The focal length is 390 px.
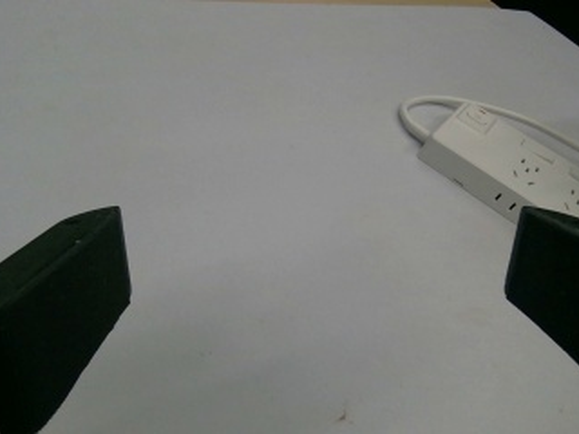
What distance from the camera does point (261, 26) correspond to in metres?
0.401

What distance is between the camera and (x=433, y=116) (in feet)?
1.233

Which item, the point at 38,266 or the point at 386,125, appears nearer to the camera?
the point at 38,266

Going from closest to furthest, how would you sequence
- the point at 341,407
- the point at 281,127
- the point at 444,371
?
the point at 341,407, the point at 444,371, the point at 281,127

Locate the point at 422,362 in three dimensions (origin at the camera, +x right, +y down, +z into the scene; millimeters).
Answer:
(75, 83, 221)

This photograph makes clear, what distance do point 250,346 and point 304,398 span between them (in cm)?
3.7

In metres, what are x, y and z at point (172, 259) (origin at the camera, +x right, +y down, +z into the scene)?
(-0.066, 0.024, 0.223)

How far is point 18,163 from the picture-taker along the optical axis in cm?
23.7

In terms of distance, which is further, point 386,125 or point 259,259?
point 386,125

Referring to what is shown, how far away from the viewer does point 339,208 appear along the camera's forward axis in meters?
0.276

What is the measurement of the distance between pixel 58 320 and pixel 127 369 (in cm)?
13.5

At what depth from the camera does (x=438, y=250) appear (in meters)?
0.274

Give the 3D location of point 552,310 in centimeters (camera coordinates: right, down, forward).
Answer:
(5.5, 2.0, 8.2)

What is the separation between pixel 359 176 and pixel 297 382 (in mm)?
161

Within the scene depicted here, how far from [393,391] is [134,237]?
166mm

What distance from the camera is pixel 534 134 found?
0.402 meters

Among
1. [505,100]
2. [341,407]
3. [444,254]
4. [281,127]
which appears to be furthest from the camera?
[505,100]

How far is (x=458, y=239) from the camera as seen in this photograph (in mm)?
285

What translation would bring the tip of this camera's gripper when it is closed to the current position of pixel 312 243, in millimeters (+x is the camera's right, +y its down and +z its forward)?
(4, 15, 141)

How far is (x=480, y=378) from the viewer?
0.223m

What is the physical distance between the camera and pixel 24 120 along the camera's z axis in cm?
25.8

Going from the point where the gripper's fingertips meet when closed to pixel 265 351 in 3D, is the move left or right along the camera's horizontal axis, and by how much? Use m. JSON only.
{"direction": "left", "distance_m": 0.023}

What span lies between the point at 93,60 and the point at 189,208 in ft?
0.533

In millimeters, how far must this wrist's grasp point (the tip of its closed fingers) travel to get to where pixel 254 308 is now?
120

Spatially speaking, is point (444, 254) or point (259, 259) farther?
point (444, 254)

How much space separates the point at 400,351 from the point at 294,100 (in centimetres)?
22.0

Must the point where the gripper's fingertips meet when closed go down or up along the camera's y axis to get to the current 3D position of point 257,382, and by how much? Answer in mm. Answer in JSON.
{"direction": "down", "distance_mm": 80}
